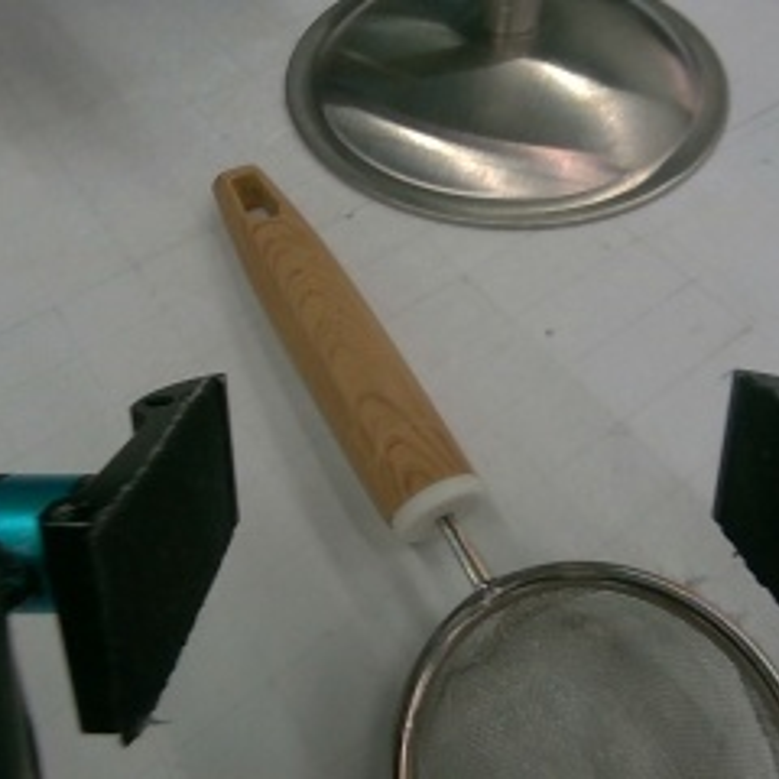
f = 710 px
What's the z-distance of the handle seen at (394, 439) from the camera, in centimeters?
It's about 14.1 cm away.
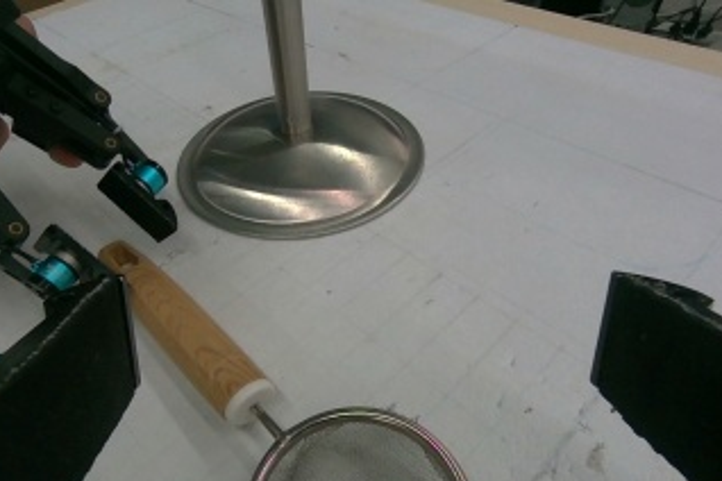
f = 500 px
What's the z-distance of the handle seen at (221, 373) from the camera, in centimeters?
It's about 17.7 cm away.
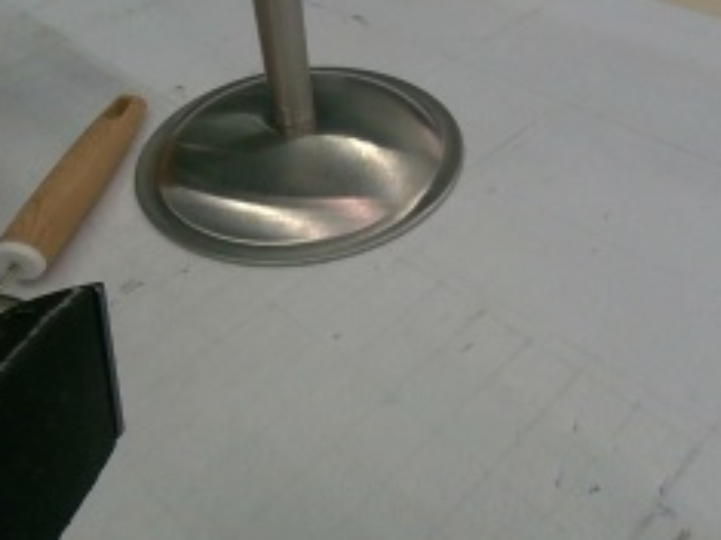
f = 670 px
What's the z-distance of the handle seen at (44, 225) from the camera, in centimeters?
It's about 25.6 cm away.
